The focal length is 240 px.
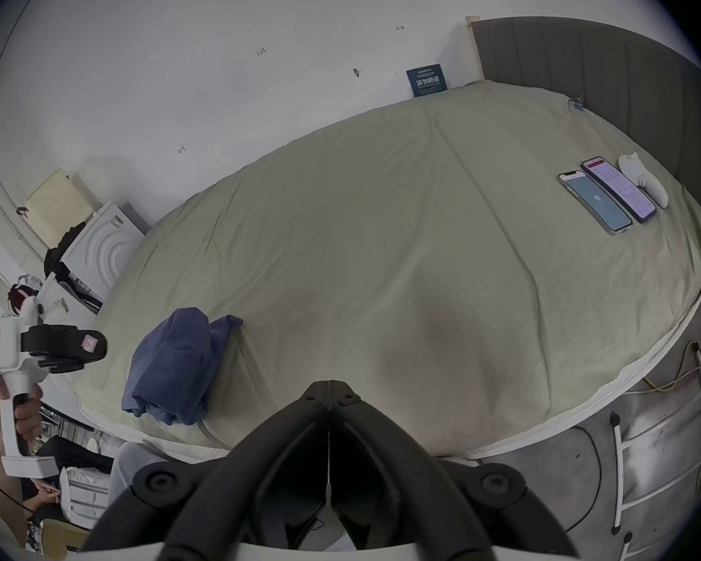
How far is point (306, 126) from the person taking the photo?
1.00m

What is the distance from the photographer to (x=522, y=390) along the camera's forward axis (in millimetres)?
169

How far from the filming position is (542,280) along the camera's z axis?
21.8 centimetres

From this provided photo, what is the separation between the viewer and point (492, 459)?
14.6 centimetres

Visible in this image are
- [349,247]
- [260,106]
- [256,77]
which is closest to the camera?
[349,247]

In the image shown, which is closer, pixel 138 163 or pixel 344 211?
pixel 344 211

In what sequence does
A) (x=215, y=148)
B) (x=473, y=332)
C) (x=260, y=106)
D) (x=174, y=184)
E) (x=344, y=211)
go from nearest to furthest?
(x=473, y=332)
(x=344, y=211)
(x=260, y=106)
(x=215, y=148)
(x=174, y=184)

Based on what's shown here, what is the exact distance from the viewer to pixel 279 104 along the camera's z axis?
0.91 metres

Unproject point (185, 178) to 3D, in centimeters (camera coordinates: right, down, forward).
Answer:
(-94.0, -59.6, 109.8)

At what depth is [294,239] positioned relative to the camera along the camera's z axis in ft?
1.36

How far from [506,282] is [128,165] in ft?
5.94

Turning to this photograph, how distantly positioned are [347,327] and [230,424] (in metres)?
0.19

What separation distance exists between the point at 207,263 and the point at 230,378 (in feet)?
1.05

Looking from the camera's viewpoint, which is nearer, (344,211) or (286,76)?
(344,211)

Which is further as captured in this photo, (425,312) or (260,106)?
(260,106)

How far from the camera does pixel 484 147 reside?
0.40 meters

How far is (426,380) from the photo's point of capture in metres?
0.21

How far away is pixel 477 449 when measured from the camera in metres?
0.15

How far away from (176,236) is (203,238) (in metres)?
0.28

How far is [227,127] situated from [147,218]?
2.974 feet

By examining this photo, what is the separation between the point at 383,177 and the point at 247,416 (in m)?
0.45

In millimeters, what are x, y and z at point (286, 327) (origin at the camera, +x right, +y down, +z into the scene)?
(-83, 61, 304)

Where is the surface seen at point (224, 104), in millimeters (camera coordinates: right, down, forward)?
(-582, -851, 851)
